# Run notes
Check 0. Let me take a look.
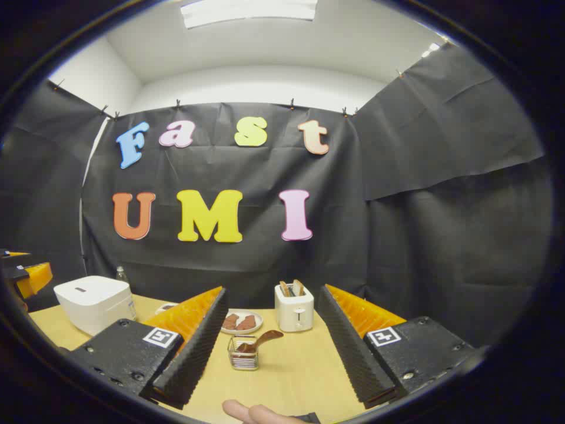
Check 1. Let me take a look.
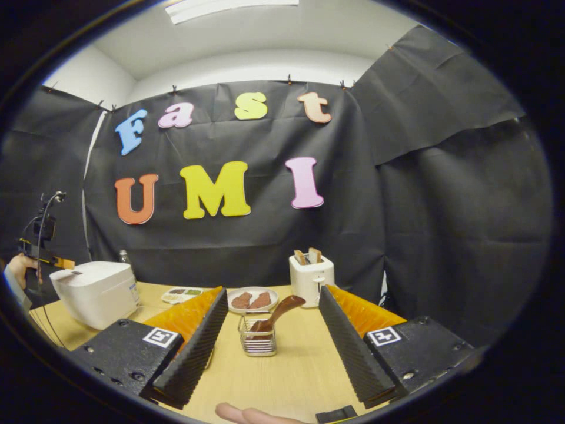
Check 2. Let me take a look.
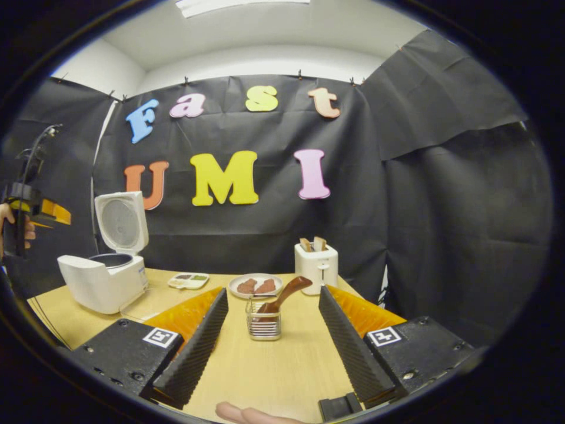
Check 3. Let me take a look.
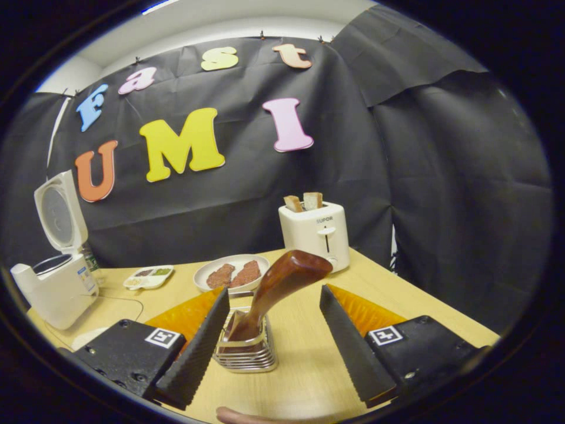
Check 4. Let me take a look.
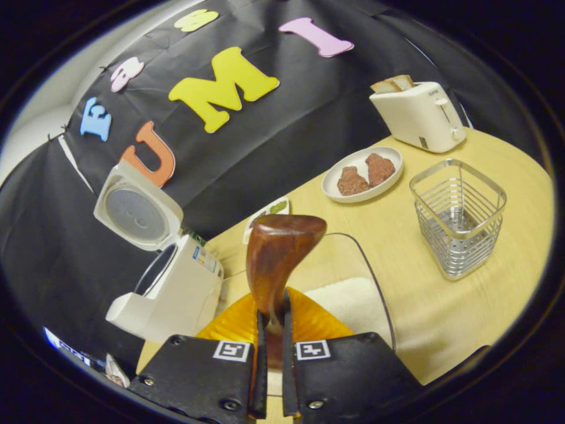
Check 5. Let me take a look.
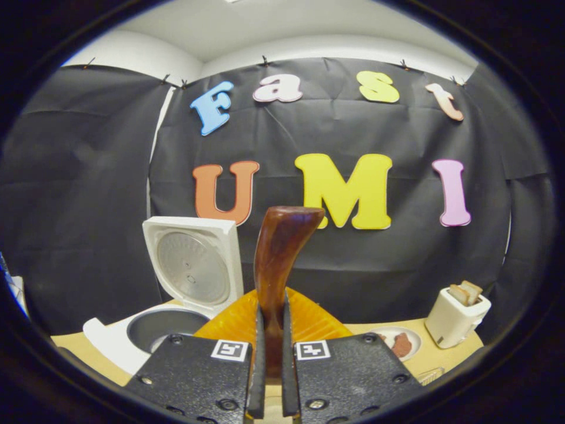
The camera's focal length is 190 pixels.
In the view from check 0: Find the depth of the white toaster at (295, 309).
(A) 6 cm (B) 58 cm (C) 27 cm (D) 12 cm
B
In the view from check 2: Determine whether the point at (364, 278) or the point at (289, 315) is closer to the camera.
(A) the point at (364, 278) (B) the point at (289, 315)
B
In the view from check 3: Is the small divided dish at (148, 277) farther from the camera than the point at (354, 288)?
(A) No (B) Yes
B
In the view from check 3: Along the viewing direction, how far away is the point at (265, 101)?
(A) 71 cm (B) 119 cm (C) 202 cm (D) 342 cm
A
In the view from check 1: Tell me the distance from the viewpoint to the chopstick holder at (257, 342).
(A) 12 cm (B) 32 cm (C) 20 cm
B
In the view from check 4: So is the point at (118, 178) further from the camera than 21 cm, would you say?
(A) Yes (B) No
A
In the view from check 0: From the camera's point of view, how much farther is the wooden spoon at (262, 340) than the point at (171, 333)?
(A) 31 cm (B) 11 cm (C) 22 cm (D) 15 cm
A
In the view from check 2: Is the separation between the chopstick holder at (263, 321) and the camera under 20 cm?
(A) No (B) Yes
A
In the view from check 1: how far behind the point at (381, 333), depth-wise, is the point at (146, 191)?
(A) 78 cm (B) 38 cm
A
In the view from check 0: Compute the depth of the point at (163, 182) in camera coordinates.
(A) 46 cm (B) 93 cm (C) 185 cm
B
